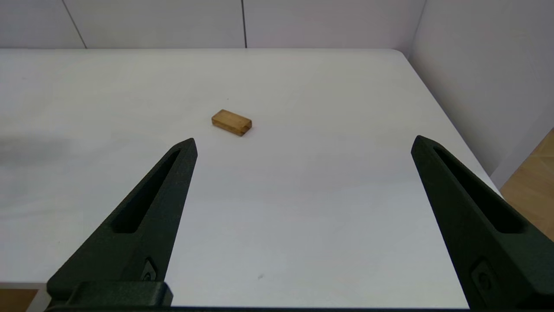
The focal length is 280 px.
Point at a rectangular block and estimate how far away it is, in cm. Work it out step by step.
Position in the image: (227, 120)
Edge pixels: (213, 115), (249, 129)
Apparent size = √((249 − 213)² + (129 − 115)²) = 39 px
Actual size ≈ 6.4 cm
Distance from the camera = focal length × actual size ÷ apparent size = 280 × 6.4 ÷ 39 = 45.9 cm
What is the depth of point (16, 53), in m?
0.68
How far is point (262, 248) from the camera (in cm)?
29.5
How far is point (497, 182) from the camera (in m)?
0.41
